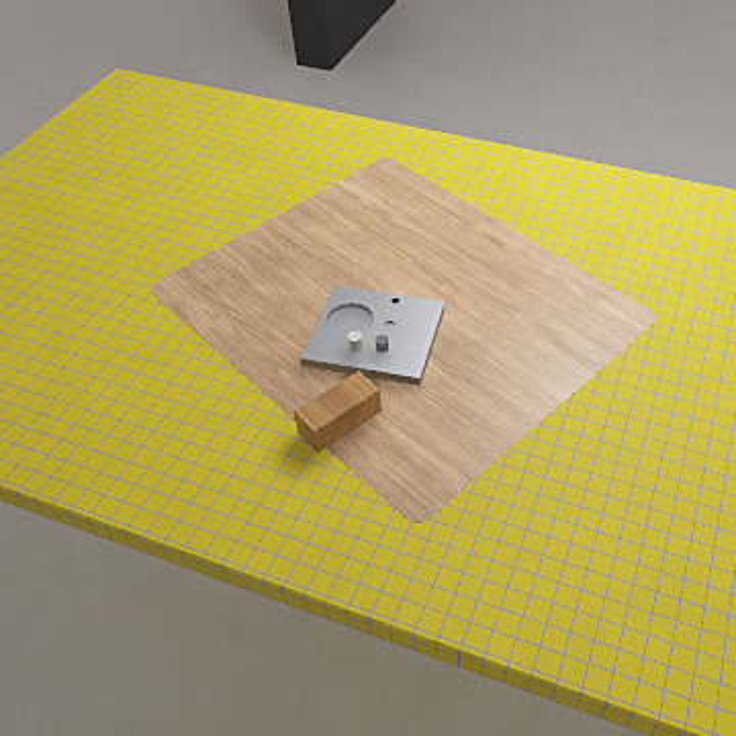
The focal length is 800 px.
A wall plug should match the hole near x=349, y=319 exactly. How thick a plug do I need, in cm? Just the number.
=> 4.7
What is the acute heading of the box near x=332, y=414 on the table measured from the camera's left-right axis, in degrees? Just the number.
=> 37
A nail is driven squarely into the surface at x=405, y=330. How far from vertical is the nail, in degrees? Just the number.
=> 1
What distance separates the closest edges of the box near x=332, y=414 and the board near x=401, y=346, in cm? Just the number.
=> 1.9
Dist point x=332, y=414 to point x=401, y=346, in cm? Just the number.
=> 11.4
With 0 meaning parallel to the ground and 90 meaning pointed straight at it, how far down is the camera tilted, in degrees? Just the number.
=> 48
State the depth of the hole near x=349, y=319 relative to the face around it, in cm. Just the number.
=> 0.6
